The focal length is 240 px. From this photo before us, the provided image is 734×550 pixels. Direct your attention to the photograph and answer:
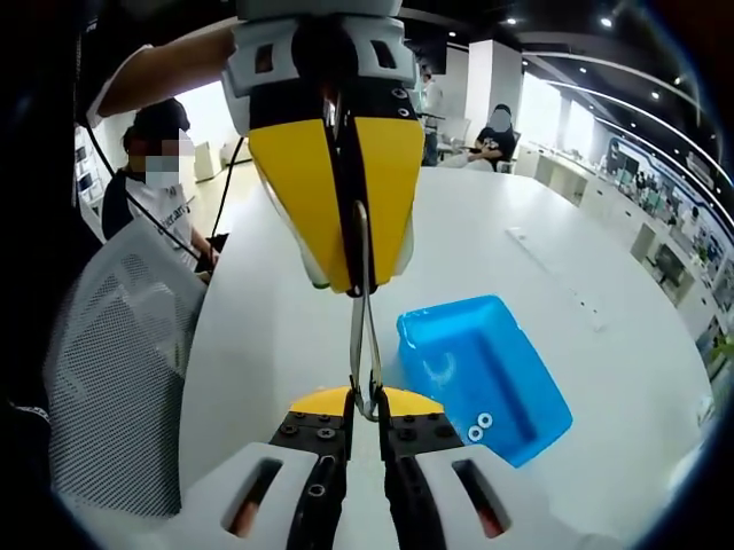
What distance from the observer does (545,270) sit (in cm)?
36.3

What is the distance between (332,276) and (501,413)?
0.768 feet

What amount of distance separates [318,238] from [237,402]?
0.738ft

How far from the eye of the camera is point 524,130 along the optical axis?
2.98 m

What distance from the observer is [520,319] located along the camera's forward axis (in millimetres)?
282

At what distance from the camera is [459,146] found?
9.591 feet

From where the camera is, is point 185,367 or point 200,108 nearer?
point 185,367

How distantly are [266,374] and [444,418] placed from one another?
0.673 feet

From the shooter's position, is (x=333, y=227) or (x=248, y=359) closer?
(x=333, y=227)

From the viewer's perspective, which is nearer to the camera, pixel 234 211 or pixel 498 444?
pixel 498 444

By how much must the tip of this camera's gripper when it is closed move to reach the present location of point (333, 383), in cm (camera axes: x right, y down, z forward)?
(-3.9, 3.9, 9.6)

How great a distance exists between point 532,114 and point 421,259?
184.11 inches

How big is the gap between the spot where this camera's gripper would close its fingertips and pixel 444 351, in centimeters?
14.5

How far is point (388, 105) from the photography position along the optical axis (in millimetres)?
59

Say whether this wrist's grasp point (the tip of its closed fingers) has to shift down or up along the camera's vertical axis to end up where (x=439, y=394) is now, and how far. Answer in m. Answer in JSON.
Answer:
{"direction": "down", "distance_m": 0.050}

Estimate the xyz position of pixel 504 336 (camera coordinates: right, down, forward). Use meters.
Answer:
(0.145, 0.060, 0.227)

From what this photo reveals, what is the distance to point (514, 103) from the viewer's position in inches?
107.57

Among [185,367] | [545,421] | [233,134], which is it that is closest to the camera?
[545,421]

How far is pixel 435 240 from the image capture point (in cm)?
41.8

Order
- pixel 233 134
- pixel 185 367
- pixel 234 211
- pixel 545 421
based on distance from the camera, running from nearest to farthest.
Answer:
pixel 545 421
pixel 185 367
pixel 234 211
pixel 233 134

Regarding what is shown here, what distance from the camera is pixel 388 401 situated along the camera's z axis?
0.09 meters

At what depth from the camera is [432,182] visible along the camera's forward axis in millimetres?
658

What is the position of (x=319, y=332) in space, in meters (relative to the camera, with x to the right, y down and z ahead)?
(-0.056, 0.060, 0.267)

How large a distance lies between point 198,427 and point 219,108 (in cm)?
471.6

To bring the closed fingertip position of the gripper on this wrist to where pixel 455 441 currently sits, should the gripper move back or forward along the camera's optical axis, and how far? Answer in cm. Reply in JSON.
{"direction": "back", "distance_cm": 6.5}

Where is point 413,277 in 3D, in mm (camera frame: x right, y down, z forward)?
(63, -3, 341)

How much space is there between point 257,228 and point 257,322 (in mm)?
245
